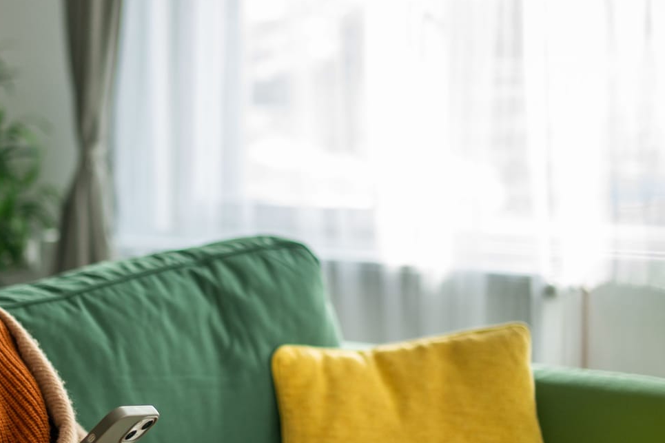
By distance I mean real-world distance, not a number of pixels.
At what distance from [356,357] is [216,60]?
1567 mm

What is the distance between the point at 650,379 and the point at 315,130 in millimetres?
1379

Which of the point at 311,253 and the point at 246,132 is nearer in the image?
the point at 311,253

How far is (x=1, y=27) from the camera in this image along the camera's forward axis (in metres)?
3.94

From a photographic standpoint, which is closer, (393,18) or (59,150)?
(393,18)

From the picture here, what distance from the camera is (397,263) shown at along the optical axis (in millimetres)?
3195

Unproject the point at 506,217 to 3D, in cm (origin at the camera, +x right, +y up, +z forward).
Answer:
(42, 1, 309)

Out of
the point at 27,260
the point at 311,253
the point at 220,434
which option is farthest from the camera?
the point at 27,260

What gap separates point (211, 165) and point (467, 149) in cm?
78

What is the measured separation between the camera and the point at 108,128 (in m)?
3.67

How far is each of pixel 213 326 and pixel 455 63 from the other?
128cm

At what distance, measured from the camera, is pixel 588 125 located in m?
2.94

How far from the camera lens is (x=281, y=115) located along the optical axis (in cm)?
337

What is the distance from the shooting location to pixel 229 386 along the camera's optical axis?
198 cm

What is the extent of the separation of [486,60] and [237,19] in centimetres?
74

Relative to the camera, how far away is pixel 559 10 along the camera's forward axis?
2.94m

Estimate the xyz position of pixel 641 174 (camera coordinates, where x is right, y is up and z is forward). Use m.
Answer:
(0.70, 0.11, 2.90)

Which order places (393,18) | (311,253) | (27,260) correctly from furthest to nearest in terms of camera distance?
(27,260) → (393,18) → (311,253)

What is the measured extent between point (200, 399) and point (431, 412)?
0.39 m

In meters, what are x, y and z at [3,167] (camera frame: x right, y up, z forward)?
(-0.96, 0.16, 3.58)

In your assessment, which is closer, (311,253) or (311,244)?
(311,253)

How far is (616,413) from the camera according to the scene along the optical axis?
2109mm

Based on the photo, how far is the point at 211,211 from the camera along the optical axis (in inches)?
137
